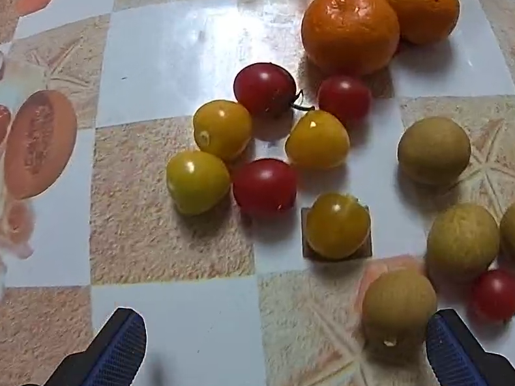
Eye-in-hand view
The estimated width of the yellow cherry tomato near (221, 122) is 2.2 centimeters.
